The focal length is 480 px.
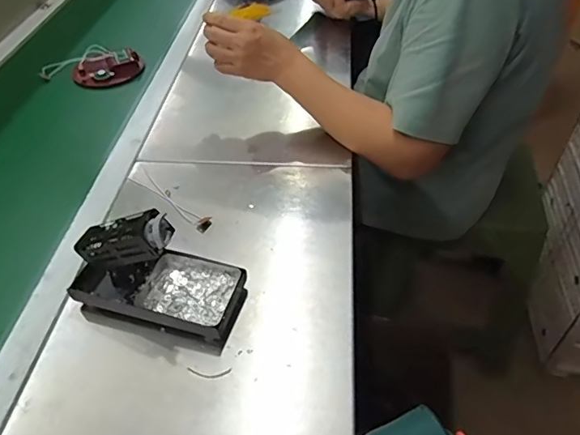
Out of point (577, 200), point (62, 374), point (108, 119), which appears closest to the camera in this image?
point (62, 374)

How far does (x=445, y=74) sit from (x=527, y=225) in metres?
0.463

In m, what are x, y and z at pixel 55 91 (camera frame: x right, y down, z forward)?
(-0.404, -0.217, 0.822)

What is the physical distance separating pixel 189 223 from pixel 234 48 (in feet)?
0.835

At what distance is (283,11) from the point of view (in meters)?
1.012

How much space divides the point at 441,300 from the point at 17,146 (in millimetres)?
984

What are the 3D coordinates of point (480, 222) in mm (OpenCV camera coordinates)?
(367, 9, 929)

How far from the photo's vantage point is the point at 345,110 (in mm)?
649

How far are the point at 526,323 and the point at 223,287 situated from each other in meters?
1.021

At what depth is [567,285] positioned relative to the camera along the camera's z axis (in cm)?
110.0

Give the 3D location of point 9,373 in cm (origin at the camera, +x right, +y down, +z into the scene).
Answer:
(-26.1, 14.4, 44.9)

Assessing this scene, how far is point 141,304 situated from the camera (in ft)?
1.609

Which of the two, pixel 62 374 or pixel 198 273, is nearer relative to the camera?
pixel 62 374

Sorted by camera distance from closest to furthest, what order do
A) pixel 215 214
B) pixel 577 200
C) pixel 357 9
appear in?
pixel 215 214, pixel 357 9, pixel 577 200

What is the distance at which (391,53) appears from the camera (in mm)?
699

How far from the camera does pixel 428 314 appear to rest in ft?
3.917

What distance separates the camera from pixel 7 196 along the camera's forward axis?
2.760ft

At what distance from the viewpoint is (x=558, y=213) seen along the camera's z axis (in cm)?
118.3

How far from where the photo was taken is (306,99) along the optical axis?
66.7cm

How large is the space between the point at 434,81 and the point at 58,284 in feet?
1.574

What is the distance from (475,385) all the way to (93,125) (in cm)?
105.2

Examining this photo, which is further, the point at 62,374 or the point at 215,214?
the point at 215,214

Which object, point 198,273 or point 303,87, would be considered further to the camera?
point 303,87
